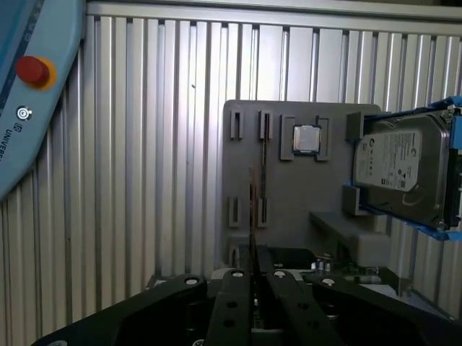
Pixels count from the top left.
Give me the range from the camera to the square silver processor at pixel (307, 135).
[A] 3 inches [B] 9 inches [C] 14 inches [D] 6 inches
[C] 14 inches
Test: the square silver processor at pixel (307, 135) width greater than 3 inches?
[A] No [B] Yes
[A] No
